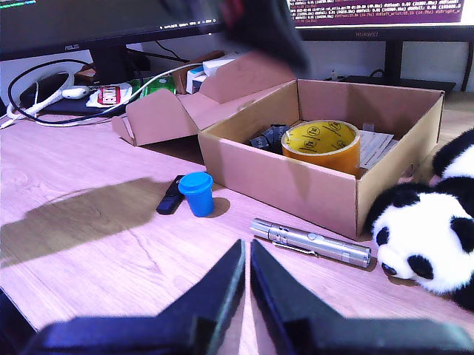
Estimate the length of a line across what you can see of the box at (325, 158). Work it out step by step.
Actual span ≈ 23.0 cm
Edges: (201, 148), (410, 166)
Apparent span = sqrt((410 - 201)^2 + (166 - 148)^2) = 210 px
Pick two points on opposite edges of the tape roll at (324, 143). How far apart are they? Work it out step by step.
Actual span ≈ 8.7 cm
Edges: (287, 131), (359, 151)
Apparent span = sqrt((359 - 287)^2 + (151 - 131)^2) = 75 px
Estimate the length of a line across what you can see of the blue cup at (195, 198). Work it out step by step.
Actual span ≈ 4.8 cm
Edges: (195, 172), (196, 216)
Apparent span = sqrt((196 - 195)^2 + (216 - 172)^2) = 44 px
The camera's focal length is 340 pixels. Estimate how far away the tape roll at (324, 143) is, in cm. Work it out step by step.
Depth = focal length * actual span / apparent span = 340 * 8.7 / 75 = 39.4 cm
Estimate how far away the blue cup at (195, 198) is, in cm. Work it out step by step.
Depth = focal length * actual span / apparent span = 340 * 4.8 / 44 = 37.1 cm
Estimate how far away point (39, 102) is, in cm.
82.8
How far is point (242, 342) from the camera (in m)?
0.245
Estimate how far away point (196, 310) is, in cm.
8.1
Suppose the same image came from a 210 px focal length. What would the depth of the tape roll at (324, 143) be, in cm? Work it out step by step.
Depth = focal length * actual span / apparent span = 210 * 8.7 / 75 = 24.4 cm
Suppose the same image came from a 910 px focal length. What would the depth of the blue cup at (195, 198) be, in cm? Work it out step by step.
Depth = focal length * actual span / apparent span = 910 * 4.8 / 44 = 99.3 cm
